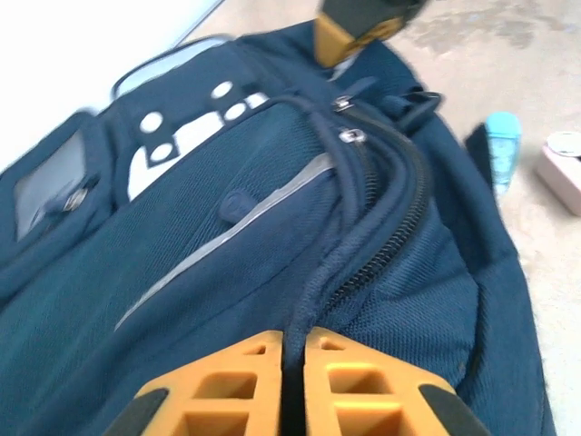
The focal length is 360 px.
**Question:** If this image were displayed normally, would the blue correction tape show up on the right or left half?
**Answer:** Right.

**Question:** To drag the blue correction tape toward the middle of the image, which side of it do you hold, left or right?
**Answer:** Left.

